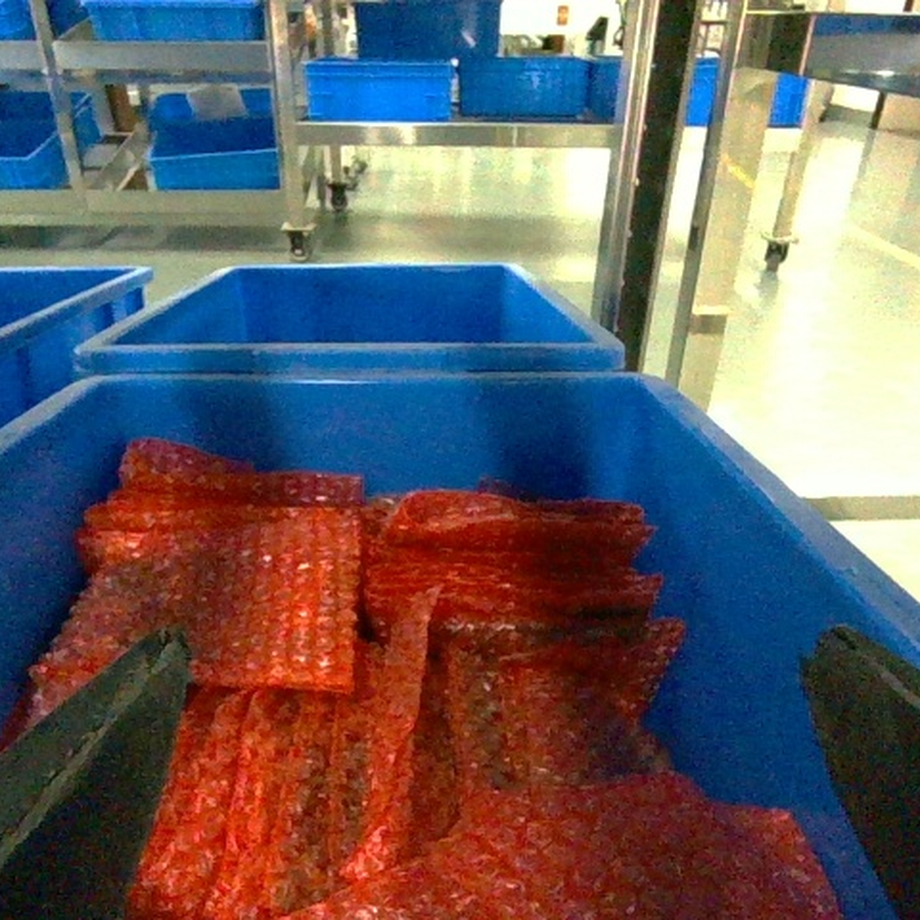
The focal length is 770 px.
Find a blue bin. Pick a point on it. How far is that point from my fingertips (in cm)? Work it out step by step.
Where the fingertips would meet: at (490, 648), depth ~ 10.1 cm
Blue bin: at (286, 317), depth ~ 90.0 cm
Ahead = object depth - fingertip depth = 90.0 - 10.1 = 79.9 cm
Right of the fingertips ~ -16.9 cm
Down from the fingertips ~ -20.9 cm
Distance = sqrt(ahead**2 + right**2 + down**2) = sqrt(79.9**2 + (-16.9)**2 + (-20.9)**2) = 84.3 cm
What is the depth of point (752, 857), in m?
0.214
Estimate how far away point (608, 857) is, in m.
0.211
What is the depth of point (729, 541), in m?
0.319
